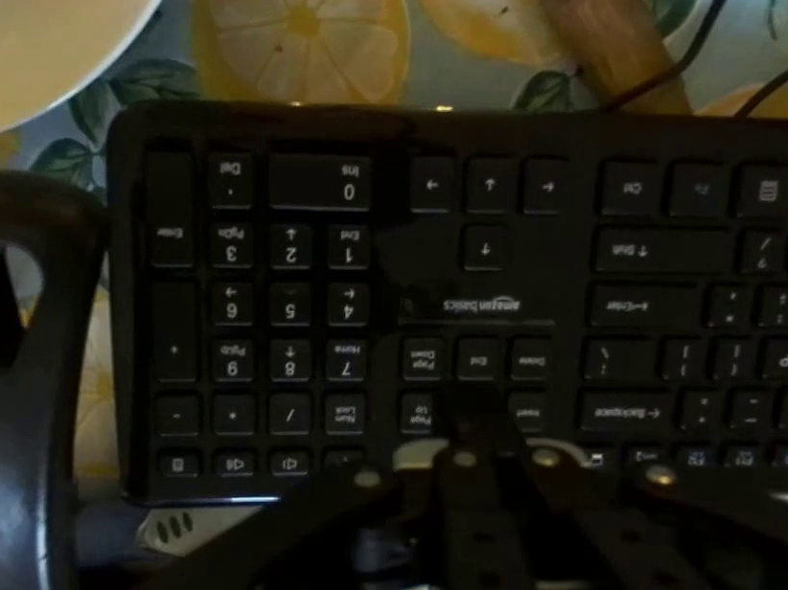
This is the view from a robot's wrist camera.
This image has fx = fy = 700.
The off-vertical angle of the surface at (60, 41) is 59 degrees.
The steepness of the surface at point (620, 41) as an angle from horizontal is 11 degrees.
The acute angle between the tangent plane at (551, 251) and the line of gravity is 86 degrees.
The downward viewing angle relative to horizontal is 76 degrees.
